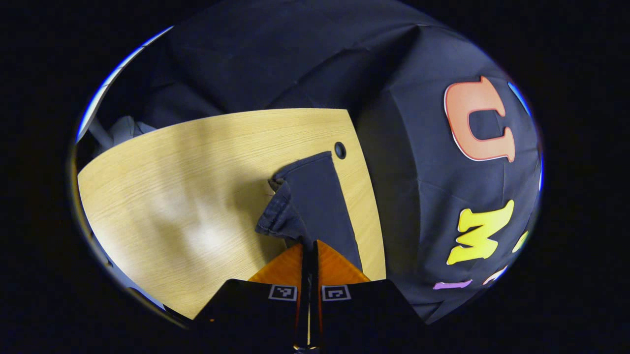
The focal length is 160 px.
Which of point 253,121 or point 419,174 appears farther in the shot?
point 419,174

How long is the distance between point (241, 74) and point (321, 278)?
2.378 ft

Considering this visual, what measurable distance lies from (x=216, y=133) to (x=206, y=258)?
0.223 m

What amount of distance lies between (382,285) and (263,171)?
0.259 meters

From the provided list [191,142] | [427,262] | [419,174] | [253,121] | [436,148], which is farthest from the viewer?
[427,262]

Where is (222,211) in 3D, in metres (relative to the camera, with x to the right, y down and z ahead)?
(-0.140, 0.055, 0.208)

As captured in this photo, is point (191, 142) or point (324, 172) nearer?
point (191, 142)

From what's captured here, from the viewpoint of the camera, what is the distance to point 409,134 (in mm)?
423

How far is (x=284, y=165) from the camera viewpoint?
307mm

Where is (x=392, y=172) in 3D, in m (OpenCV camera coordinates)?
(0.282, -0.031, 0.523)

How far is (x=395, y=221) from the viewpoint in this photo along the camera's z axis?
58.8 centimetres

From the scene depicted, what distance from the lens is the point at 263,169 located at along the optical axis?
0.272 m

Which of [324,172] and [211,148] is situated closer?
[211,148]

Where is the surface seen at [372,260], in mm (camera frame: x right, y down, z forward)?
(253, 402, 571)

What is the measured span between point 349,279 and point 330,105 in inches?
25.70

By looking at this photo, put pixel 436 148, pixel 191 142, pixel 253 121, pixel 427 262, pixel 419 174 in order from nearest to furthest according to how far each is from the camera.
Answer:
pixel 191 142 < pixel 253 121 < pixel 436 148 < pixel 419 174 < pixel 427 262

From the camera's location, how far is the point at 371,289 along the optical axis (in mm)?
60

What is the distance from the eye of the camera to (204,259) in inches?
6.47

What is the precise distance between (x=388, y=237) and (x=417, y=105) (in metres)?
0.643

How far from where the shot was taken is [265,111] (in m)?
0.282

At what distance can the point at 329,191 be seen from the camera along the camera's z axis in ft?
1.293

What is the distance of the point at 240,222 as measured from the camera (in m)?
0.226

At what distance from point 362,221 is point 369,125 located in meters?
0.390
